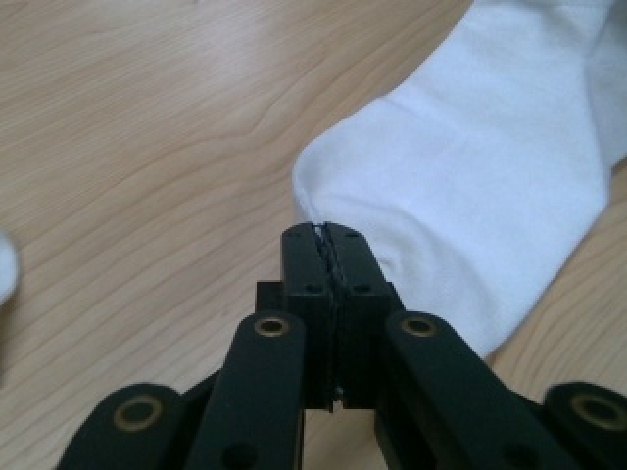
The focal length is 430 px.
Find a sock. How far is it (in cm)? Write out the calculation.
Location: (463, 171)
Endpoints: (425, 63), (603, 208)
Size in pixels = sqrt((603 - 425)^2 + (208 - 63)^2) = 230 px
Real size: about 8.0 cm
Distance from the camera = focal length * real size / size in pixels = 430 * 8.0 / 230 = 15.0 cm
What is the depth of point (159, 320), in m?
0.14
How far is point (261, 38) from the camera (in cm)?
21.6
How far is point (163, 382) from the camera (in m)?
0.13
